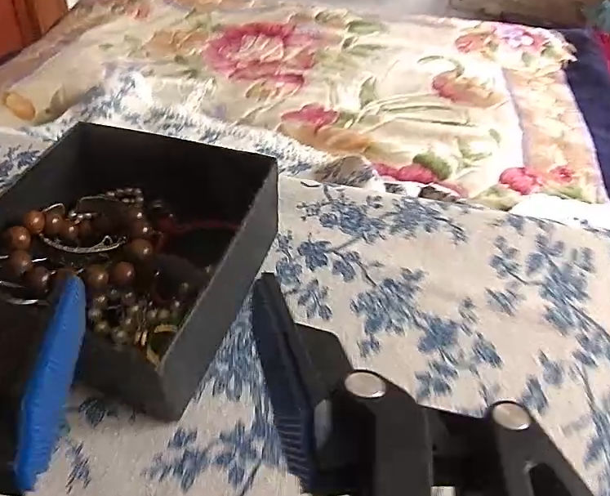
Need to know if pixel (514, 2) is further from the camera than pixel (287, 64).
Yes.

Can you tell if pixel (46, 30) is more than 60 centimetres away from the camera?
Yes.

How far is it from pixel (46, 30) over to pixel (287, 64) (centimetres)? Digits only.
76.8

